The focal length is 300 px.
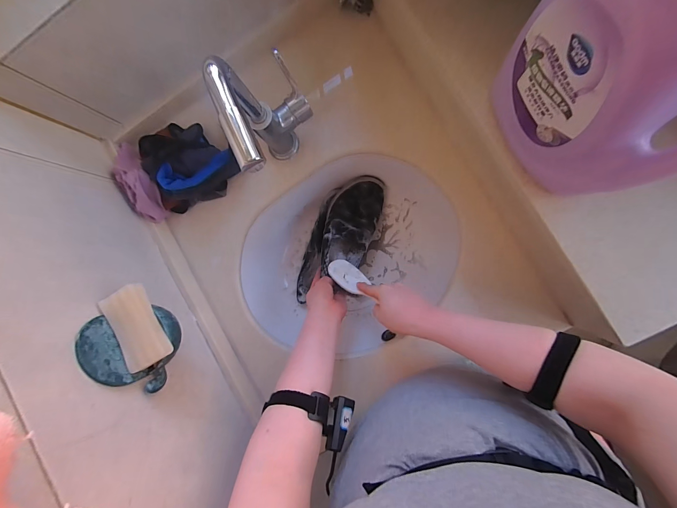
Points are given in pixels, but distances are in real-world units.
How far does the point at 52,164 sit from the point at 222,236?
0.26 meters

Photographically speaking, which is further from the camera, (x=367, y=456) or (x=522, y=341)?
(x=367, y=456)

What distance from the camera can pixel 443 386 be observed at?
41.4 cm

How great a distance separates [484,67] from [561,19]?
171mm

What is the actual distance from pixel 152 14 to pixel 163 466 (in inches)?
23.61

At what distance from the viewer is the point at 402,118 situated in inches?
21.12

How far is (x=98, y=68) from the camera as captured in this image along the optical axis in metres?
0.46

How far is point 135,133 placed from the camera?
57.0 cm

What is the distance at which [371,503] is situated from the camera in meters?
0.25

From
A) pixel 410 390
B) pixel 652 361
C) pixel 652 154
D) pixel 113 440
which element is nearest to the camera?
pixel 652 154

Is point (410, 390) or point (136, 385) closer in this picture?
point (136, 385)

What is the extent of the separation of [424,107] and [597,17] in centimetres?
31.9

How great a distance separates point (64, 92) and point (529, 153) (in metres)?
0.66

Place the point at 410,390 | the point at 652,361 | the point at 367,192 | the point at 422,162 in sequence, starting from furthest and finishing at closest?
the point at 652,361 → the point at 367,192 → the point at 422,162 → the point at 410,390

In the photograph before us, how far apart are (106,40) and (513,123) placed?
1.840 ft

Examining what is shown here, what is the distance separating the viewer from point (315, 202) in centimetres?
70.1

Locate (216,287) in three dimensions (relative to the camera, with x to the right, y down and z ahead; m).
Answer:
(-0.233, 0.064, 0.577)

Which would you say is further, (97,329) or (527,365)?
(97,329)

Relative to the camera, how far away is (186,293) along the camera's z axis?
0.55 metres

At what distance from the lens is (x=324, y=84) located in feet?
1.83

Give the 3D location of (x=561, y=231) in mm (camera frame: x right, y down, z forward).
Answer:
(291, -30, 395)

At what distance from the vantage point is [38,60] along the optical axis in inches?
15.62

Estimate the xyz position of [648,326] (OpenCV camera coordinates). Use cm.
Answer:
(38.6, 9.1, 37.6)
